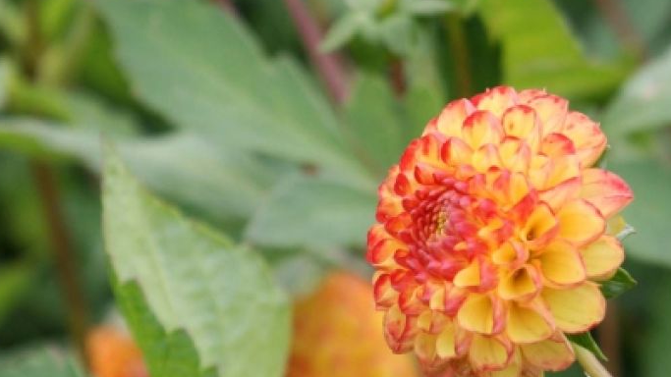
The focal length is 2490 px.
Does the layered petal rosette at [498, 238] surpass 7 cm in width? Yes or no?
no
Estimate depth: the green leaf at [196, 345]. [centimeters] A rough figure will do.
roughly 53 cm
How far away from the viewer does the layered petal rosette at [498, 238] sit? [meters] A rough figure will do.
roughly 0.43 m
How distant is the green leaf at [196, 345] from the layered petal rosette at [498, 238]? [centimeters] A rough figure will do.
roughly 12 cm
